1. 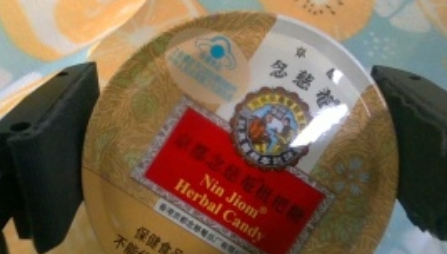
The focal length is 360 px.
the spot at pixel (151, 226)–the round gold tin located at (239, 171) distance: 0.02 metres.
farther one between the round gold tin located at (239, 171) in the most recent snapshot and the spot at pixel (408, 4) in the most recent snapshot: The spot at pixel (408, 4) in the most recent snapshot.
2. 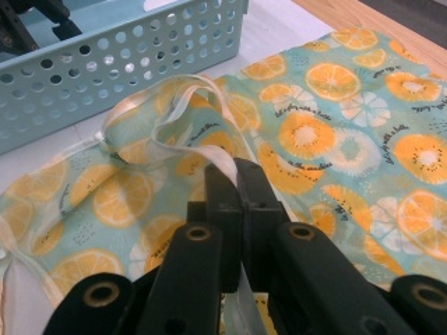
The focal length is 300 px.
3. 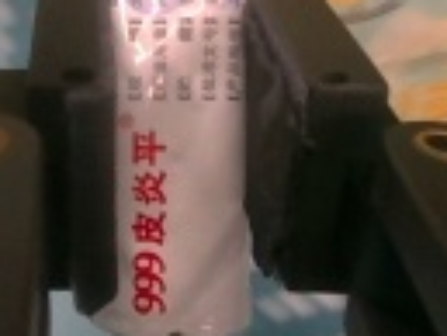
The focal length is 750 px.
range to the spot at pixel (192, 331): 0.09 metres.
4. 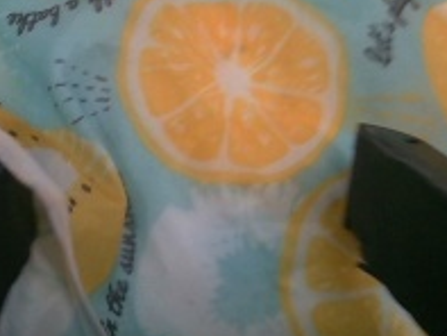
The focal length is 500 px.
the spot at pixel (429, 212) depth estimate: 0.08 metres.
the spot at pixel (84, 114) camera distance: 0.10 metres.
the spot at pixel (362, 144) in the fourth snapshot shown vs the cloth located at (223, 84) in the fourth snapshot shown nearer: The spot at pixel (362, 144) in the fourth snapshot shown.
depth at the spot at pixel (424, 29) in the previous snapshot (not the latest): 0.23 metres.
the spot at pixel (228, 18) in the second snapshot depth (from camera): 0.28 metres.
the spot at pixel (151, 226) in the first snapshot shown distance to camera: 0.07 metres.
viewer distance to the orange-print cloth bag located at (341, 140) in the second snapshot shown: 0.26 metres.
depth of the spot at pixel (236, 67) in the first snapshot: 0.07 metres.
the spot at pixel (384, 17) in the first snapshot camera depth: 0.14 metres.
